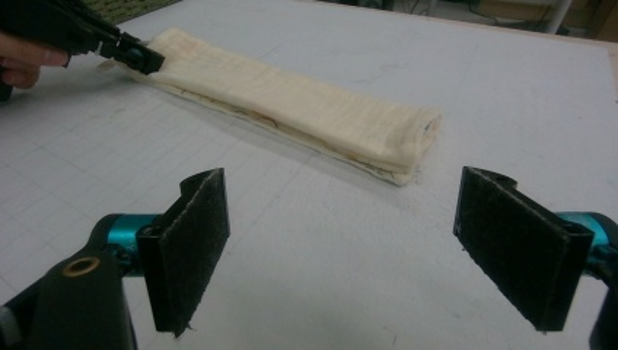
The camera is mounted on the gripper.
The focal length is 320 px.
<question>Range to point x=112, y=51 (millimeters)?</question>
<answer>~289 mm</answer>
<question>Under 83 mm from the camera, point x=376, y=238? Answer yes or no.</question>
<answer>no</answer>
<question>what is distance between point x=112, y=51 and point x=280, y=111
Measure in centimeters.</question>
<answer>~18.0 cm</answer>
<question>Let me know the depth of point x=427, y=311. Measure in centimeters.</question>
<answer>~15.0 cm</answer>
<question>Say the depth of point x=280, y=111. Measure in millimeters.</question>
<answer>~236 mm</answer>
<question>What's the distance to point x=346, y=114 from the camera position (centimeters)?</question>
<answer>~23.9 cm</answer>
